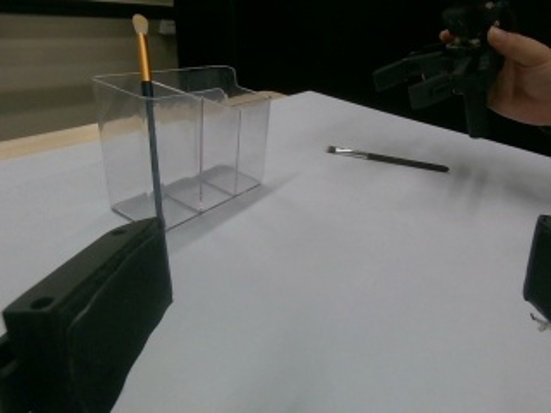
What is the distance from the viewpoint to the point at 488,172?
1.494 feet

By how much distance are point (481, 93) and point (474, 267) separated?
21.6cm

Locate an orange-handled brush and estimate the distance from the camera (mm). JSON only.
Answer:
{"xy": [147, 104], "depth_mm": 233}

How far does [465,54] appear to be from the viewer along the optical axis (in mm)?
365

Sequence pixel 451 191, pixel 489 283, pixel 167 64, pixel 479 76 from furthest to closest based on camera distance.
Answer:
pixel 167 64
pixel 451 191
pixel 479 76
pixel 489 283

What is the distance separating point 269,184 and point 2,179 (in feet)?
0.734

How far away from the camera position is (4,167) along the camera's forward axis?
0.347 m

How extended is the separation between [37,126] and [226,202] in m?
1.434

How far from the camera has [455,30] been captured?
14.87 inches

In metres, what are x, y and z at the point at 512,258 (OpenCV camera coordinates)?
(0.200, 0.044, 0.297)

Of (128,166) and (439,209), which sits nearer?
(128,166)

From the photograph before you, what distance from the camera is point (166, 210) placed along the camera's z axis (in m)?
0.279

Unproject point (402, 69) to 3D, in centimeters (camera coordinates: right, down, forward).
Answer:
(15.0, -16.2, 42.9)

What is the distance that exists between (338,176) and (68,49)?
143.4cm

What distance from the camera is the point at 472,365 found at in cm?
20.1

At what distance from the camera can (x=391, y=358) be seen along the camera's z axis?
202 millimetres

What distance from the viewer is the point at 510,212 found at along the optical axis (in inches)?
14.58

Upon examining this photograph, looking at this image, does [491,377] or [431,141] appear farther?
[431,141]
